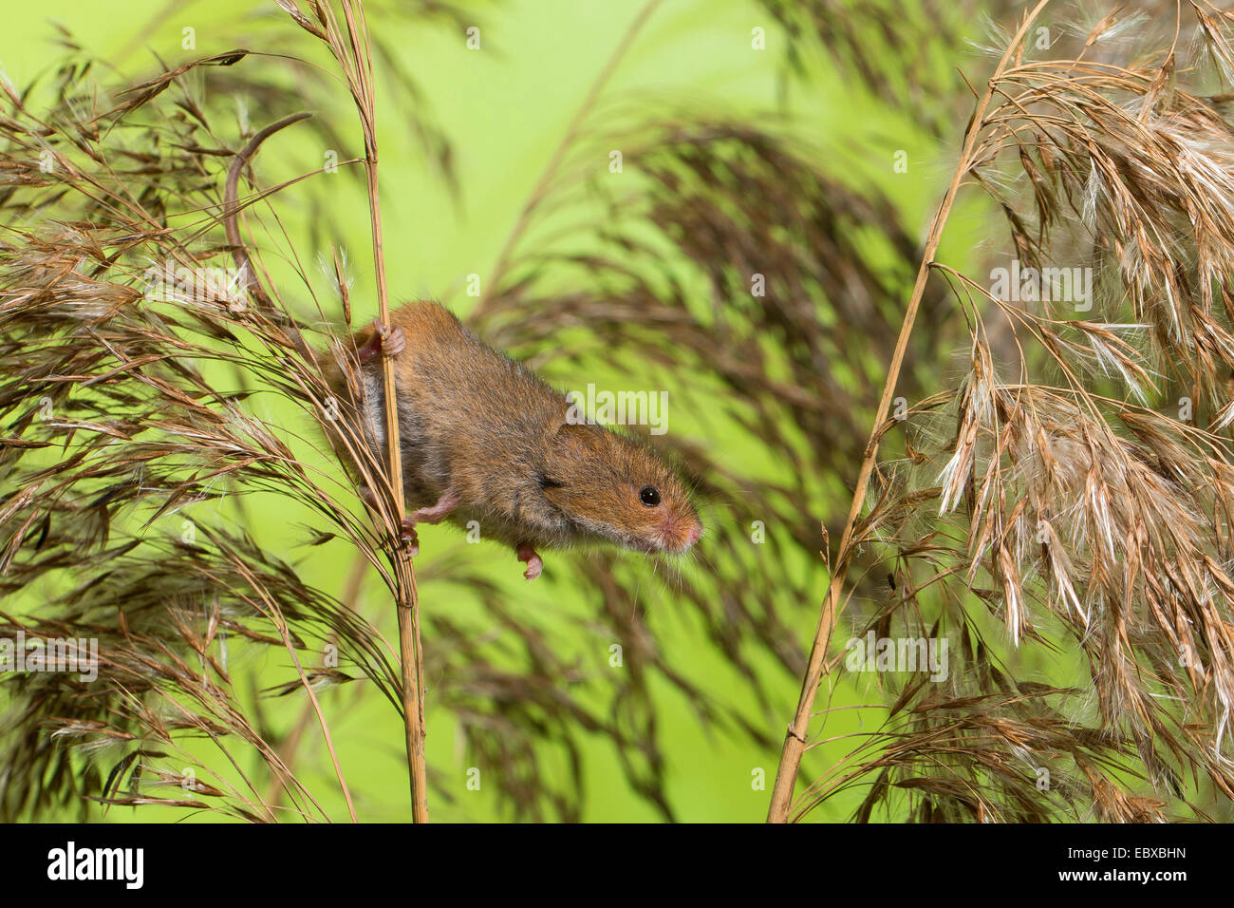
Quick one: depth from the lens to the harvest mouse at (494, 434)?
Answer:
0.200m
